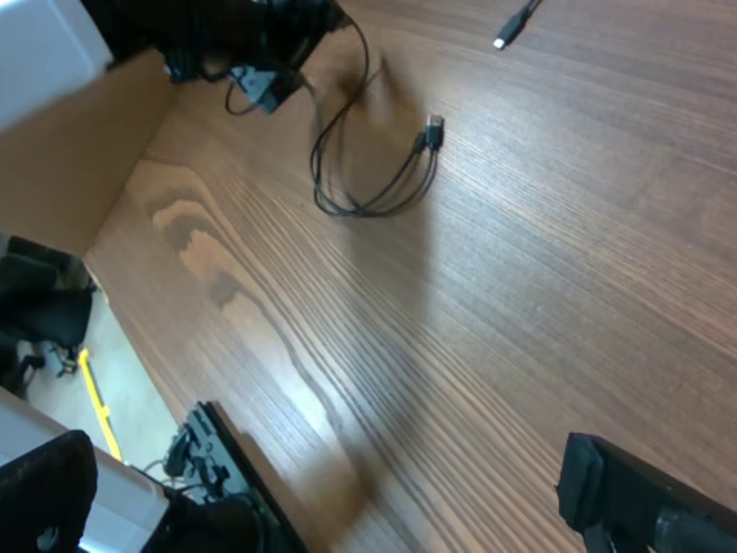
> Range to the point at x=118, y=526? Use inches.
In camera coordinates, the point at x=118, y=526 has a depth of 12.7 inches.
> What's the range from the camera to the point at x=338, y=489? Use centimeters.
From the viewpoint of this photo, the point at x=338, y=489 is 46.0 centimeters away.
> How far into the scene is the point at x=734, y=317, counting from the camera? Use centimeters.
The distance from the camera to the point at x=734, y=317 is 34.0 centimeters.
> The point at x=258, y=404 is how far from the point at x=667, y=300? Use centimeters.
The point at x=667, y=300 and the point at x=258, y=404 sit about 38.8 centimeters from each other.
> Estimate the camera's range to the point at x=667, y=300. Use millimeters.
Along the camera's viewing axis, the point at x=667, y=300 is 362 millimeters out.
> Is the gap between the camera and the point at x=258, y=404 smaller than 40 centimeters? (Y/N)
N.
